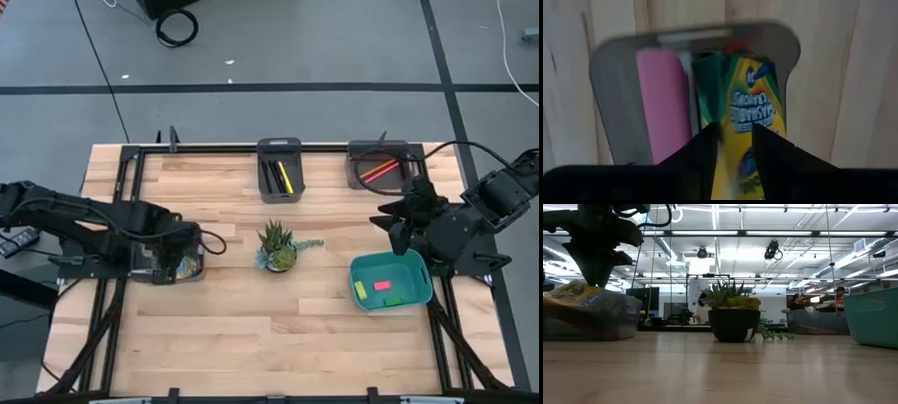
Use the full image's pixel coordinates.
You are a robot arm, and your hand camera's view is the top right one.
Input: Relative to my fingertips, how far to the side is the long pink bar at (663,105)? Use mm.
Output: That's 48 millimeters left.
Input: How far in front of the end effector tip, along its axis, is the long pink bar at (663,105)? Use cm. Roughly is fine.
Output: 1 centimeter ahead.
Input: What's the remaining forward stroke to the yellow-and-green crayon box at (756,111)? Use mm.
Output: Around 12 millimeters to go.
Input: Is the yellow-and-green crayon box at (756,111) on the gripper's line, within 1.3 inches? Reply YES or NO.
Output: YES
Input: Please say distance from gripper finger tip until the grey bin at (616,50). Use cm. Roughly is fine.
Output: It measures 16 centimeters.
